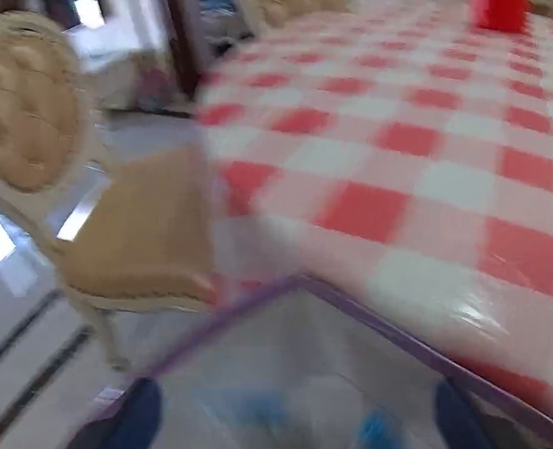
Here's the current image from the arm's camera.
Operator: I want to know how far the red-and-white checked tablecloth at pixel (487, 151) is from pixel (39, 311). [mm] No need to be exact.
Robot: 1676 mm
Operator: Tell me the distance between the camera and pixel (349, 99). [mm] No need to be exact.
Robot: 421 mm
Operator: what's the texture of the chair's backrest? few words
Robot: button-tufted padding
Operator: The red-and-white checked tablecloth at pixel (487, 151) — depth (mm)? No need to be exact.
Robot: 303 mm
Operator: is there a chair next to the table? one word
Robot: Yes
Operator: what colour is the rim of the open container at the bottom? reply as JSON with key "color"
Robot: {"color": "purple"}
Operator: Work out how far pixel (134, 185) is from the camera's viewpoint. [mm] No need to be exact.
Robot: 949 mm
